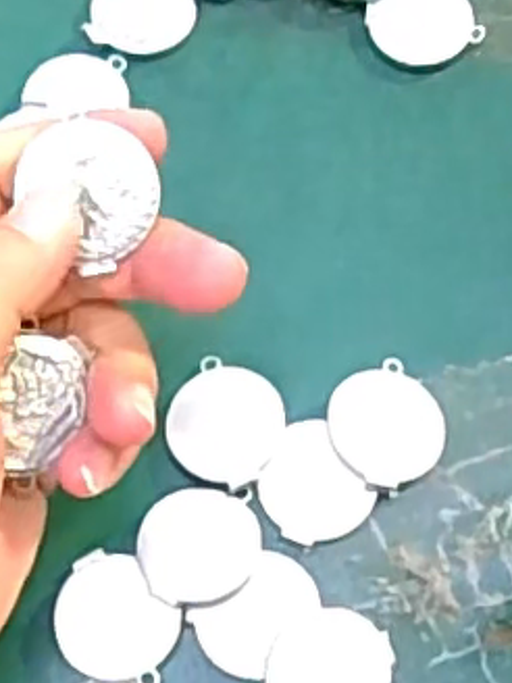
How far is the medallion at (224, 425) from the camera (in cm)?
29.3
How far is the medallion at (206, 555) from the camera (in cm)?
28.0
